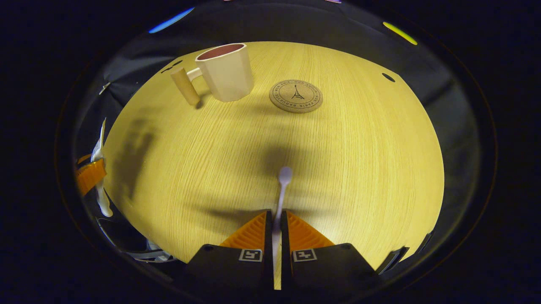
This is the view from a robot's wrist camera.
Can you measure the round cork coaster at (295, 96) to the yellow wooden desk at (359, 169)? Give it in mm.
158 millimeters
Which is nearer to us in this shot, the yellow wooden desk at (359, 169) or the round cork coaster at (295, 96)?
the yellow wooden desk
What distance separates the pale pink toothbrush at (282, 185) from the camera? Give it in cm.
15.0 centimeters
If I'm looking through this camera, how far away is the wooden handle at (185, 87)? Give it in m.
0.129 meters
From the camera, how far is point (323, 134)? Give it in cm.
17.4 centimeters
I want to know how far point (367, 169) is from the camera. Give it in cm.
15.3 centimeters
